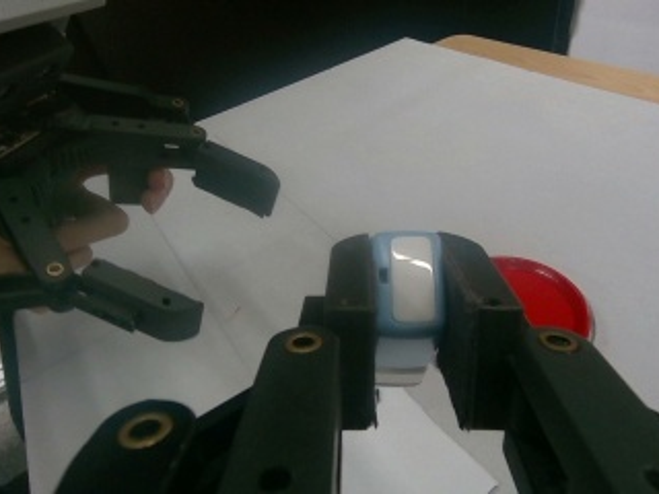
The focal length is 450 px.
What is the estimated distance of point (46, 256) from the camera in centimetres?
15.2

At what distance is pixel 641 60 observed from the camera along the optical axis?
4.652ft

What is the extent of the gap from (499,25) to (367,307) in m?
1.52

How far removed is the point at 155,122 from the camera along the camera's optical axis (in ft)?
0.67

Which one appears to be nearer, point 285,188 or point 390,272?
point 390,272

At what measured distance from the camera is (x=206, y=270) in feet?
1.01

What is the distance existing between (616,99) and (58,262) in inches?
16.80

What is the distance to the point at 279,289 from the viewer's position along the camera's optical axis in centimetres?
28.1

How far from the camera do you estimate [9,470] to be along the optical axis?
0.95m

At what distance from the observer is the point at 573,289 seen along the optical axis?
0.704 feet

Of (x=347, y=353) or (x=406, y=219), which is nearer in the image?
(x=347, y=353)

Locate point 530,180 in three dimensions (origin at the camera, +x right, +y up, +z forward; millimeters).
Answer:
(145, 48, 312)

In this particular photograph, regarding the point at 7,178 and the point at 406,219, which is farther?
the point at 406,219

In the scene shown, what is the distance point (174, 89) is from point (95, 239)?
92.7 centimetres

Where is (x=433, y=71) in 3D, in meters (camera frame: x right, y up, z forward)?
(0.115, 0.195, 0.486)

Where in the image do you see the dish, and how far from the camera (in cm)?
(544, 295), 22.0 cm

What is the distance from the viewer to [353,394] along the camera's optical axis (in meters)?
0.08

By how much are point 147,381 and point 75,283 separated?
0.11 meters
